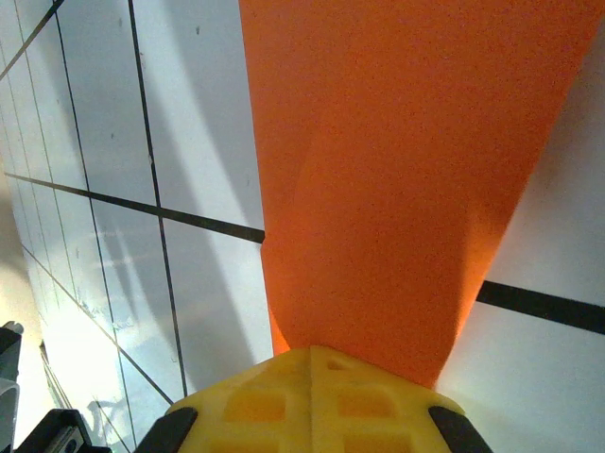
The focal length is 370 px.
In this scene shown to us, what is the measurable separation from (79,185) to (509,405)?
0.249 m

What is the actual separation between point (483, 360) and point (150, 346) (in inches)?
6.85

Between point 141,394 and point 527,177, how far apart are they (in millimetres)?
242

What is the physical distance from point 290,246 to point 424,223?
0.117 ft

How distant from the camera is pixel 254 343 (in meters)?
0.117

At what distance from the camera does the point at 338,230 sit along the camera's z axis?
0.254ft

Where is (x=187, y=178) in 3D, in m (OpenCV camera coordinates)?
(-0.039, -0.018, 0.127)

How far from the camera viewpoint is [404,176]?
64mm

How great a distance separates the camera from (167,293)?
0.526ft

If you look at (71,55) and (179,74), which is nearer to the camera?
(179,74)

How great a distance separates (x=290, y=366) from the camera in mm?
79

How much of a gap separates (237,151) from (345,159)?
1.60 inches

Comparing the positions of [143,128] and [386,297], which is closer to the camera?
[386,297]

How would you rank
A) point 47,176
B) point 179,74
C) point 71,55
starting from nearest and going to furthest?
point 179,74 → point 71,55 → point 47,176

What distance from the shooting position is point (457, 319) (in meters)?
0.064

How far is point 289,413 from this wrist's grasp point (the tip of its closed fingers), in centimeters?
3.1

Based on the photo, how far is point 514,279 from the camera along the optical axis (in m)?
0.057

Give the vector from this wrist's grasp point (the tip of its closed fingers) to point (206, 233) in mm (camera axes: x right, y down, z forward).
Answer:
(-34, -33, 31)

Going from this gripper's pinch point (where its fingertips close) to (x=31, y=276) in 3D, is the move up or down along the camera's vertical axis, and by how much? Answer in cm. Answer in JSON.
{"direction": "down", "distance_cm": 3.0}

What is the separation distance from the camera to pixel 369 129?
0.067 m

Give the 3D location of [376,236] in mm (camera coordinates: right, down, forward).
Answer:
(14, 1, 71)

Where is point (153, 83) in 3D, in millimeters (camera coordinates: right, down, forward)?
(-52, -52, 131)

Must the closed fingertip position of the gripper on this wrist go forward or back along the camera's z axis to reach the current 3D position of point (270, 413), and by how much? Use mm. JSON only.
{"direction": "back", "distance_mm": 21}

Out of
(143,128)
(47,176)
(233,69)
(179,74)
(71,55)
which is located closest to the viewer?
(233,69)

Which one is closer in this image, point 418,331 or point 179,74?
point 418,331

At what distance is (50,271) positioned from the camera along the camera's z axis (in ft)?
1.260

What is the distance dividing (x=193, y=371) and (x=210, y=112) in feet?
0.355
